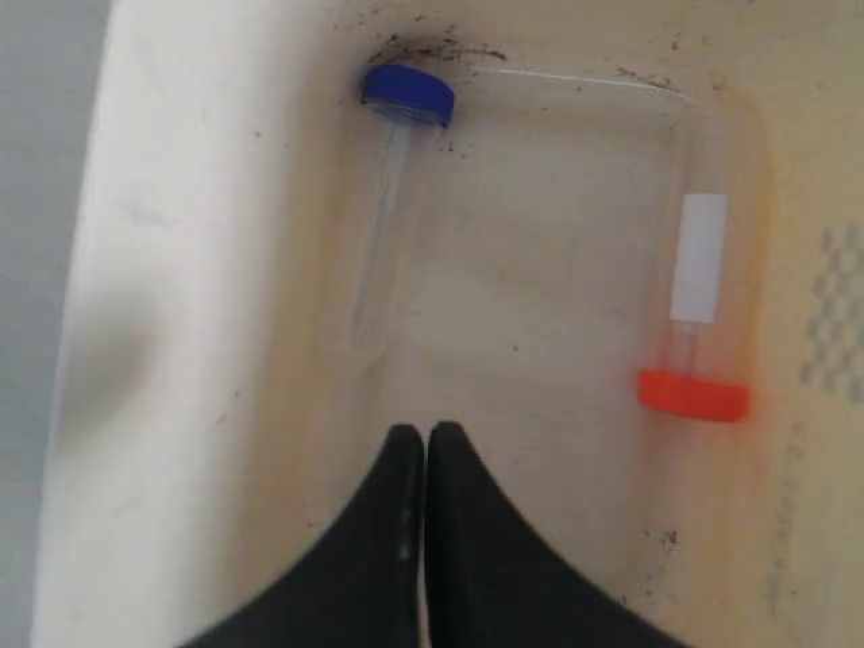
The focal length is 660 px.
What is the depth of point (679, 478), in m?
0.247
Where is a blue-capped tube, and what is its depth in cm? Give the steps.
Position in the image: (404, 95)
Edge pixels: (348, 334), (414, 69)
Size in the image = sqrt((414 - 348)^2 + (334 - 69)^2) = 273 px
Physical size: about 10.2 cm
Distance from the camera = focal length * physical size / size in the image = 660 * 10.2 / 273 = 24.7 cm
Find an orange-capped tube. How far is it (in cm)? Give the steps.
Position in the image: (697, 396)
Edge pixels: (693, 418), (709, 120)
Size in the image = sqrt((709 - 693)^2 + (418 - 120)^2) = 298 px
Physical size: about 10.6 cm
Distance from the camera = focal length * physical size / size in the image = 660 * 10.6 / 298 = 23.5 cm
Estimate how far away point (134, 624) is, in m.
0.172
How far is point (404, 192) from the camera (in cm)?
26.0
